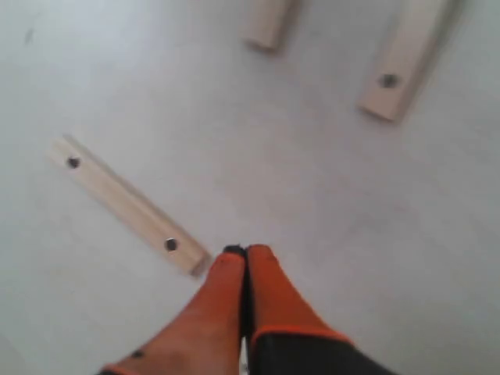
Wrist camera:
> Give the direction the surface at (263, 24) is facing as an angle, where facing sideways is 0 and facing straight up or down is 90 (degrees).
About 90 degrees.
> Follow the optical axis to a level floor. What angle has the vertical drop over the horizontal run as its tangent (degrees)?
About 80 degrees.
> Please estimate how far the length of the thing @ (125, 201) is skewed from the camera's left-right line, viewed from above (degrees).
About 37 degrees.
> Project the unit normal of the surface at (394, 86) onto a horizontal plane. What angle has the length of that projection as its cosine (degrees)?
About 67 degrees.
